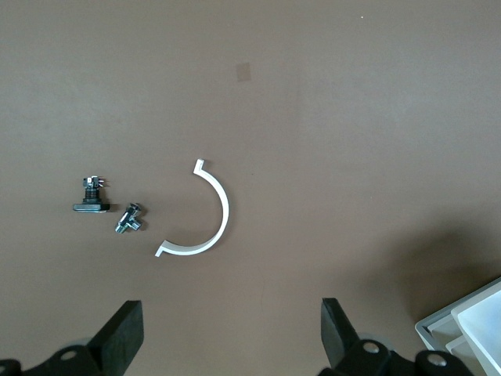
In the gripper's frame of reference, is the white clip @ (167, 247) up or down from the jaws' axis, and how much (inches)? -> Move 3 inches down.
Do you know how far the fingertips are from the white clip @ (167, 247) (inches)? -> It measures 16 inches.
